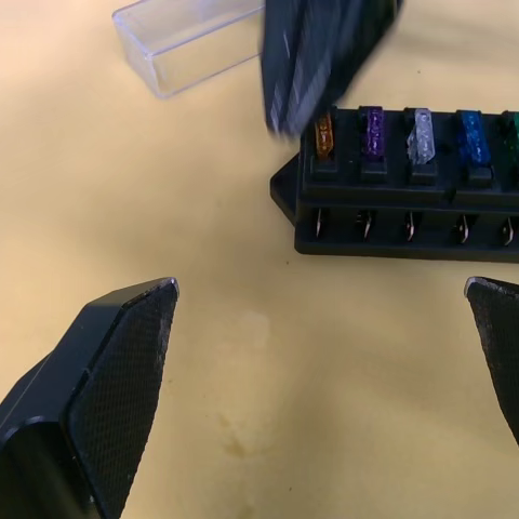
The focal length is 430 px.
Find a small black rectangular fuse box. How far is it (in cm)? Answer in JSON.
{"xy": [501, 186], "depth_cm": 13.5}
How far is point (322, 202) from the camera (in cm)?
13.7
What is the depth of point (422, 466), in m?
0.120
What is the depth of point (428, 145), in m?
0.134
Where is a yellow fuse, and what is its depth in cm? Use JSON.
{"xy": [322, 127], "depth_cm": 13.7}
